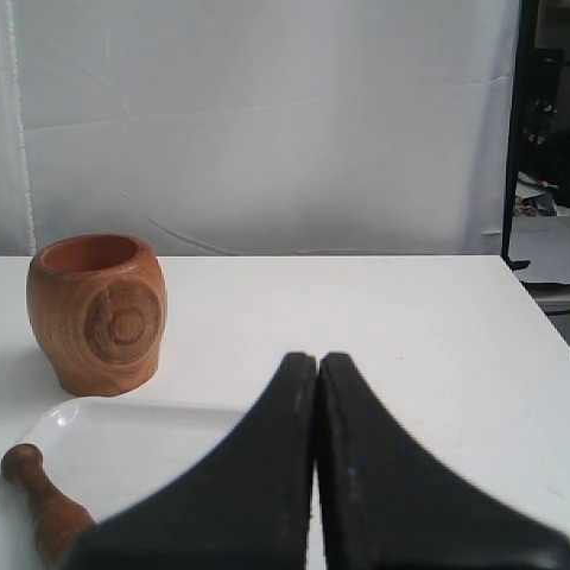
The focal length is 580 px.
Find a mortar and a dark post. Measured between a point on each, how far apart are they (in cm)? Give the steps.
Mortar: at (97, 311), depth ≈ 43.0 cm
Dark post: at (515, 132), depth ≈ 78.0 cm
Offset across the image ≈ 47.6 cm
Depth offset = 78.0 − 43.0 = 35.0 cm
Straight-line distance = √(offset across the image² + depth offset²) = √(47.6² + 35.0²) = 59.1 cm
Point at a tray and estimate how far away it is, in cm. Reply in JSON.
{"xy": [157, 445], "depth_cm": 41.7}
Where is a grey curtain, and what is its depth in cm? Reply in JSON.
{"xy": [264, 119], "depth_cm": 75.5}
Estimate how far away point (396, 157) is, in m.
0.775
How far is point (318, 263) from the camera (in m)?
0.722
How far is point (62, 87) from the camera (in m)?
0.735
